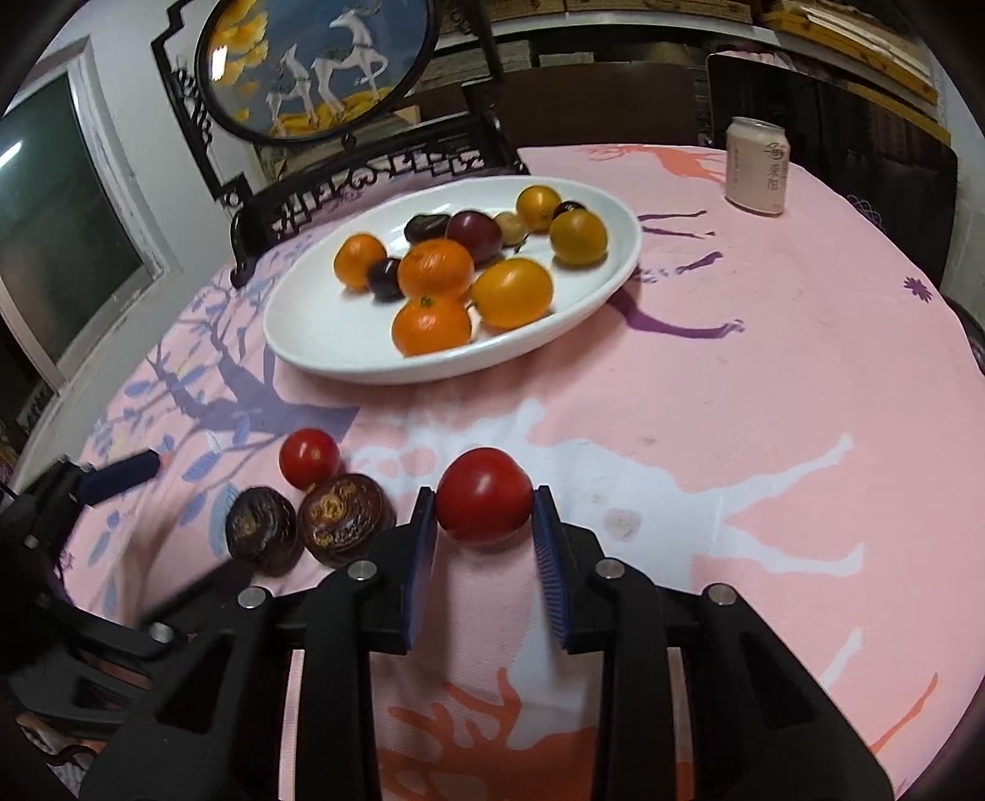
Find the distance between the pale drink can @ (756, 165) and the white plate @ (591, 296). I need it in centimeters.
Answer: I get 26.2 centimeters.
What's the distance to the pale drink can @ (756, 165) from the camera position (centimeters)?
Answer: Maybe 22.2 centimeters.
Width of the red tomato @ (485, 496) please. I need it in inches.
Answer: Something like 1.2 inches.
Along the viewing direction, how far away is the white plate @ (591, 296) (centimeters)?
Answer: The camera is 15.5 centimeters from the white plate @ (591, 296).
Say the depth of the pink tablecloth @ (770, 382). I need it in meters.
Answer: Estimated at 0.143 meters.
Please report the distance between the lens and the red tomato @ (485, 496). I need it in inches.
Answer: Around 4.4 inches.
